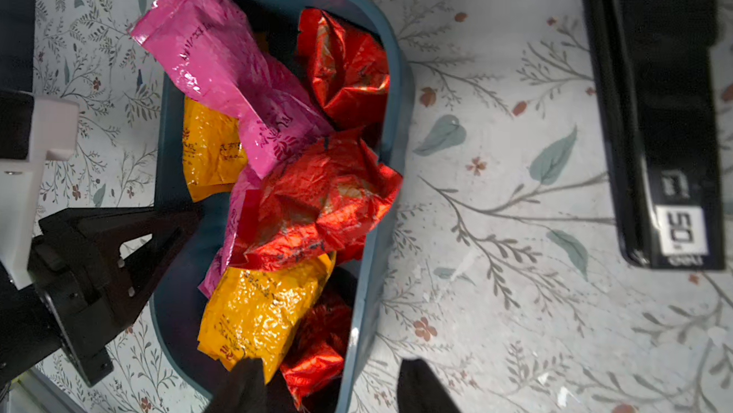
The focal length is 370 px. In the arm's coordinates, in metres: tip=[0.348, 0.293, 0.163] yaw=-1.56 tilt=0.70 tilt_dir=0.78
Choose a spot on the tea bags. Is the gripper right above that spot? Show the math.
Tea bags: pixel (277, 184)
Going straight down, the gripper lands at: (465, 259)
Offset right in the image ≈ -0.079 m
Offset up in the image ≈ 0.043 m
Image right, in the arm's axes = (cos(yaw), sin(yaw)) = (cos(-1.56), sin(-1.56)) = (0.011, -1.000)
Image up, in the arm's axes = (-sin(yaw), cos(yaw)) = (1.000, 0.011)
Move = offset right * image right + offset up * image up = -0.079 * (0.011, -1.000) + 0.043 * (1.000, 0.011) = (0.042, 0.079) m
New position = tip + move = (0.348, 0.293) + (0.042, 0.079) = (0.390, 0.372) m
Length of the move = sqrt(0.042^2 + 0.079^2) = 0.089 m
Lined up (within 0.02 m)? 0.089 >= 0.02, so no
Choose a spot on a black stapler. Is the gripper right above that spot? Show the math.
Black stapler: pixel (653, 69)
Going straight down, the gripper lands at: (465, 259)
Offset right in the image ≈ 0.081 m
Offset up in the image ≈ 0.086 m
Image right, in the arm's axes = (cos(yaw), sin(yaw)) = (cos(-1.56), sin(-1.56)) = (0.011, -1.000)
Image up, in the arm's axes = (-sin(yaw), cos(yaw)) = (1.000, 0.011)
Move = offset right * image right + offset up * image up = 0.081 * (0.011, -1.000) + 0.086 * (1.000, 0.011) = (0.087, -0.080) m
New position = tip + move = (0.348, 0.293) + (0.087, -0.080) = (0.435, 0.213) m
Length of the move = sqrt(0.087^2 + (-0.080)^2) = 0.118 m
Lined up (within 0.02 m)? 0.118 >= 0.02, so no
